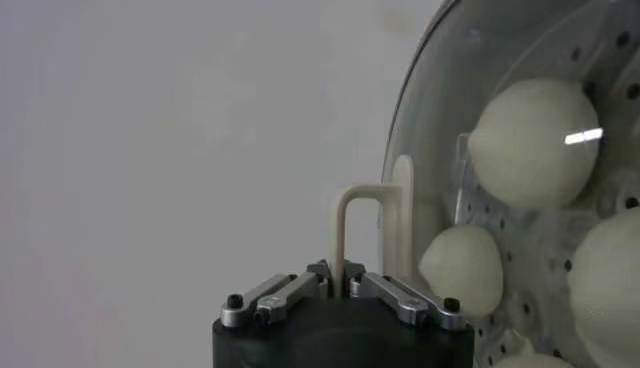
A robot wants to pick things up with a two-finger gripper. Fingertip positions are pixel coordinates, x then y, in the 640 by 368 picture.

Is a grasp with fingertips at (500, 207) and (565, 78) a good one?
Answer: Yes

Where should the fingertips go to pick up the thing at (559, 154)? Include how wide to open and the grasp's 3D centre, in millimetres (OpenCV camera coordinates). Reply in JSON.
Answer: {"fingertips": [[494, 200], [561, 76]], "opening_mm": 89, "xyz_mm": [133, -27, 214]}

